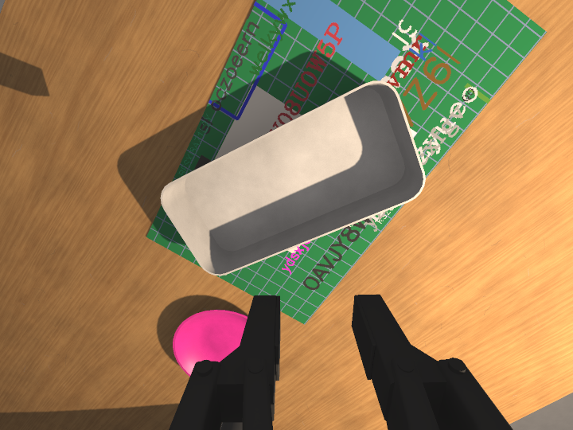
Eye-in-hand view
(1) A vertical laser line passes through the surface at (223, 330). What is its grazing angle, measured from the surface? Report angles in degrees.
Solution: 90 deg
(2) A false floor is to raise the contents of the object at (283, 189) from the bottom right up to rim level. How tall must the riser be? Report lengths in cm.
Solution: 5.3 cm
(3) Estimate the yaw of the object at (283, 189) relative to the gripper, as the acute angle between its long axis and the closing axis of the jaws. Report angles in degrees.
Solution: 25 deg
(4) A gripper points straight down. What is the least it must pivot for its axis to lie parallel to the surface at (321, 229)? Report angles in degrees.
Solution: 0 deg
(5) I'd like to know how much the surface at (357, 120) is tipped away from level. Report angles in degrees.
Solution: 0 deg
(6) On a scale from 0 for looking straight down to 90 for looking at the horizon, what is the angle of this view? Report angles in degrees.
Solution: 21 deg
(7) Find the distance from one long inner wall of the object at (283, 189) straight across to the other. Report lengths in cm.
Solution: 10.7 cm
